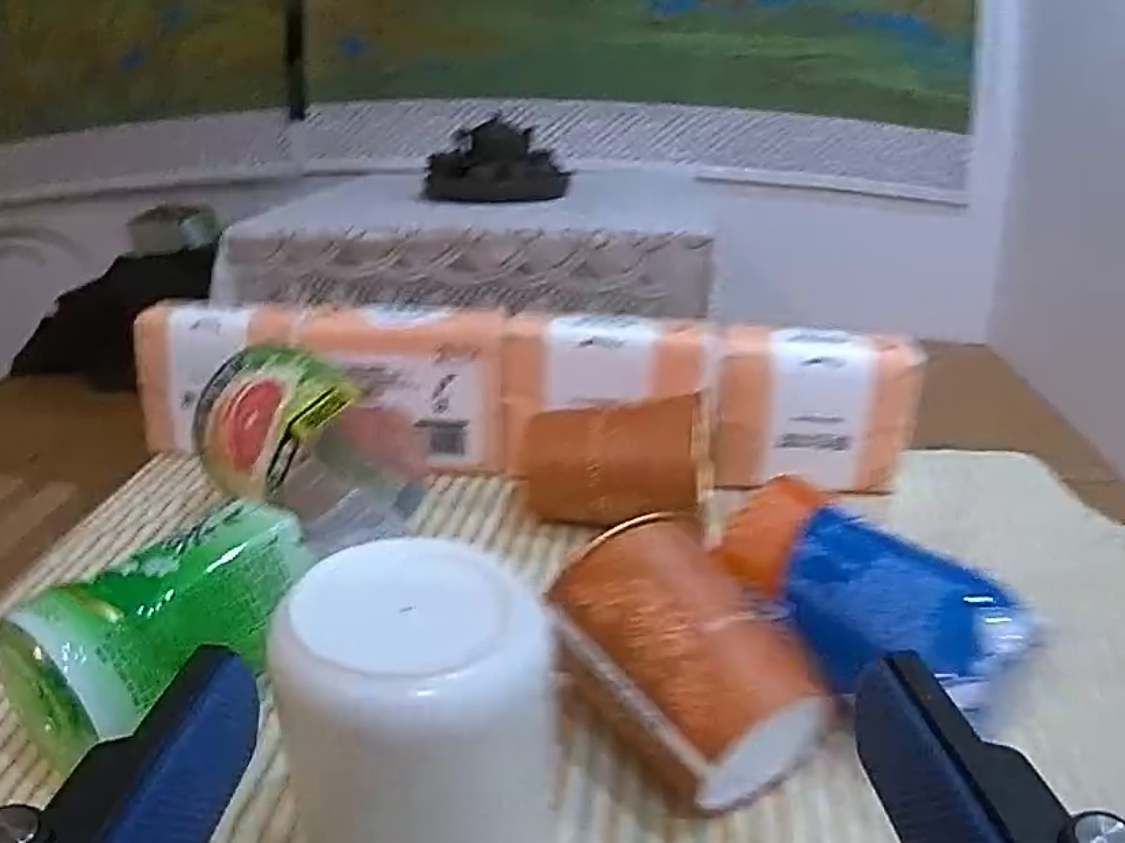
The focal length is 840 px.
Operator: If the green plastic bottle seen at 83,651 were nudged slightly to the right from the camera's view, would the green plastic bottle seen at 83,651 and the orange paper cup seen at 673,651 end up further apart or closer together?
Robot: closer together
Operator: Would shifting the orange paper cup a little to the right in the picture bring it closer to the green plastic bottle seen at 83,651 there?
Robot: no
